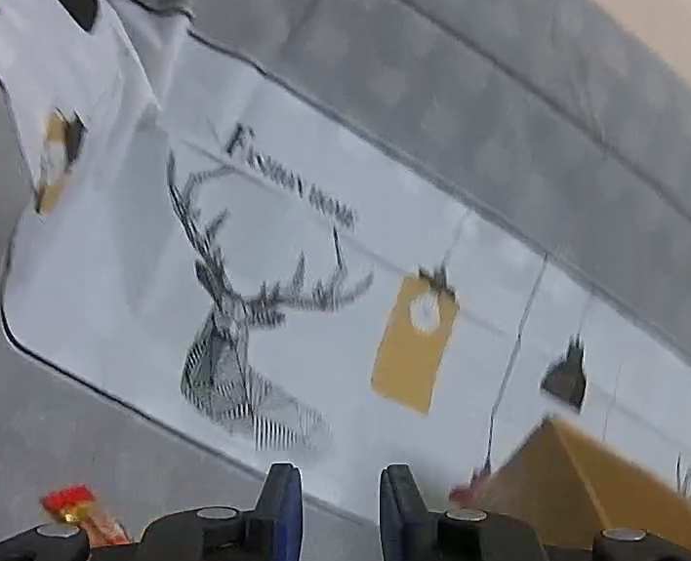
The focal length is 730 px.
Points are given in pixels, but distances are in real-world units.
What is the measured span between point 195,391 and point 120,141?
0.20 metres

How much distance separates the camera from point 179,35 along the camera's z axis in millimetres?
549

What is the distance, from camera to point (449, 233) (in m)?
0.66

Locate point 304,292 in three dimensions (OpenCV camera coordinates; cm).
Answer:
(-3.3, 0.9, 58.2)

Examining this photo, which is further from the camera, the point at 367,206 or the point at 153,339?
the point at 367,206

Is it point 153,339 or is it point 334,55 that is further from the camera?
point 334,55

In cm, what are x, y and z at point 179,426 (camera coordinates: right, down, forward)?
(-10.5, 9.2, 44.7)

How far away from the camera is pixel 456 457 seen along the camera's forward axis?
60.0cm

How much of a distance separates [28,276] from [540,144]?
0.48m

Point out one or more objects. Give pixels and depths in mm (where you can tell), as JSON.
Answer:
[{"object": "cardboard box", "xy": [621, 495]}, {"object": "grey checked cover", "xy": [465, 26], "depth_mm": 646}]

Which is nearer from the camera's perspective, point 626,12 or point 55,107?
point 55,107

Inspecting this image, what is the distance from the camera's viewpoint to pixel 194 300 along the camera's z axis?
52.5cm

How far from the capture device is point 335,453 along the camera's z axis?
524 mm

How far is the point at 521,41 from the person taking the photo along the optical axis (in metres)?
0.66

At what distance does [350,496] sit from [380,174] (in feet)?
0.92

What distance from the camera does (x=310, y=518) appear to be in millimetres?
455

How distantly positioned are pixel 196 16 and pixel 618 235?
1.520 feet

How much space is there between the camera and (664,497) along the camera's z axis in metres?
0.52
